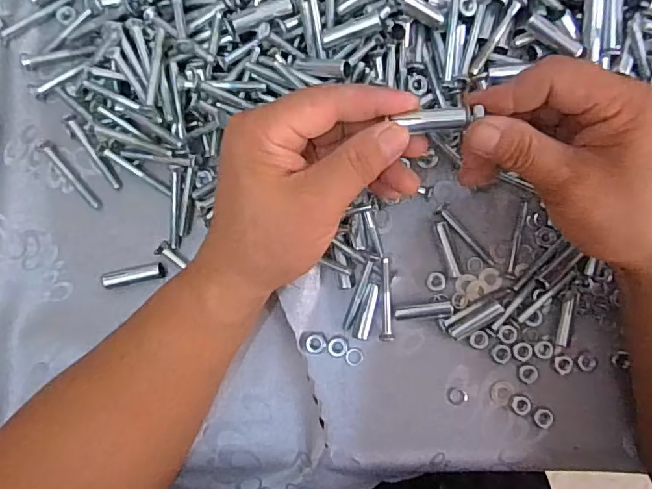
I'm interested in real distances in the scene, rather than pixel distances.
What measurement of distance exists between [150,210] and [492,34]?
25.6 centimetres

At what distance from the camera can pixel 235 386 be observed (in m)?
0.354

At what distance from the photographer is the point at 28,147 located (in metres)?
0.378

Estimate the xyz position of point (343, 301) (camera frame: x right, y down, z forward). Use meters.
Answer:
(0.014, 0.040, 0.353)

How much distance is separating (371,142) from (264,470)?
0.240 m

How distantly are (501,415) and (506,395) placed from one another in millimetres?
14

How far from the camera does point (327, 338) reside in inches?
13.81

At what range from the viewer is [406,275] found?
355mm

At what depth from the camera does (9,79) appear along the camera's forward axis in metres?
0.384

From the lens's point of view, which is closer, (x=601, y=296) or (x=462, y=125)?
(x=462, y=125)

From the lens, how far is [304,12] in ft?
1.111

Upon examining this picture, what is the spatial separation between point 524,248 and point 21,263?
343 mm

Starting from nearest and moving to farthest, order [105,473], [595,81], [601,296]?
[595,81] < [105,473] < [601,296]

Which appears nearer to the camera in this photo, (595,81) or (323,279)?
(595,81)

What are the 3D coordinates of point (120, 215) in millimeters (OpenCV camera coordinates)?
(-139, -19, 371)

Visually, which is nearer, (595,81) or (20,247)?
(595,81)

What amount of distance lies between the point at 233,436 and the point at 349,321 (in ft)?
0.366

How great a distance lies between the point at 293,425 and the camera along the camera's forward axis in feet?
1.148

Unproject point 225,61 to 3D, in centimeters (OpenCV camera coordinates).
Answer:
(-6.4, -11.8, 35.2)

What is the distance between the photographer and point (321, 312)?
0.353 m

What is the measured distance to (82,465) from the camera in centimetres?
28.4

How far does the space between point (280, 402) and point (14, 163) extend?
0.242 meters

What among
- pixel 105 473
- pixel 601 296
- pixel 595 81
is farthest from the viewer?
pixel 601 296
